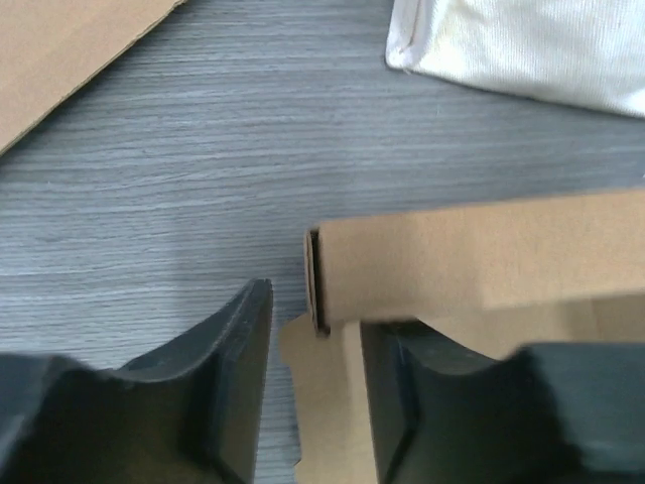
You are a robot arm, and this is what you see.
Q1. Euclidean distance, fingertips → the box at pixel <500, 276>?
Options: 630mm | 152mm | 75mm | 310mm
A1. 75mm

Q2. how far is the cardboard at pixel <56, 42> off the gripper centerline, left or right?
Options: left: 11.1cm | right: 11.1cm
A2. left: 11.1cm

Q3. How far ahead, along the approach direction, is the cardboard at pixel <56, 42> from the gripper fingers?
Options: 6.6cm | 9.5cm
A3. 9.5cm

